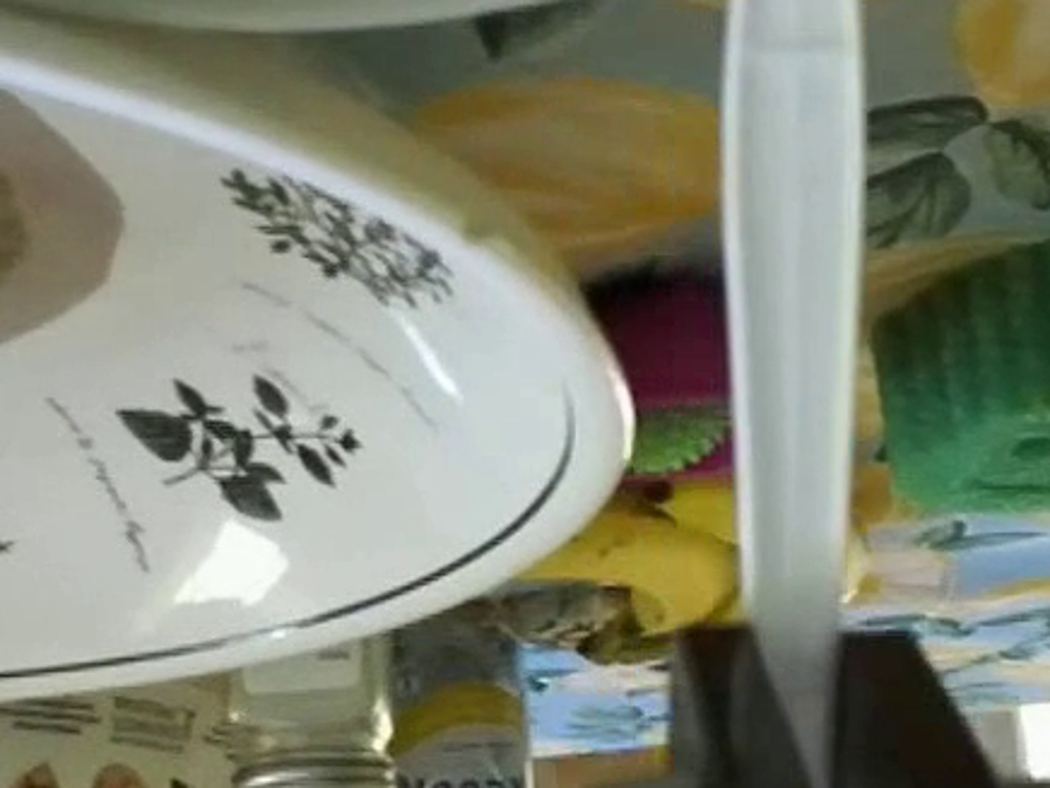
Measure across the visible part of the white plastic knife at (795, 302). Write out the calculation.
True span ≈ 1.1 cm
Opposite edges: (726, 302), (858, 302)
Span in the image = 858 - 726 = 132 px
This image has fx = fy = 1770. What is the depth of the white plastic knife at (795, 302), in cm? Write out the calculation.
Distance = focal length · true span / span in the image = 1770 · 1.1 / 132 = 14.8 cm
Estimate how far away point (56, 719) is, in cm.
50.2
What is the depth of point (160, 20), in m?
0.175
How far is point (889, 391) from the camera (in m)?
0.420
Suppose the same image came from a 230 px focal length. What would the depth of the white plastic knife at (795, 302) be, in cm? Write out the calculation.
Distance = focal length · true span / span in the image = 230 · 1.1 / 132 = 1.9 cm
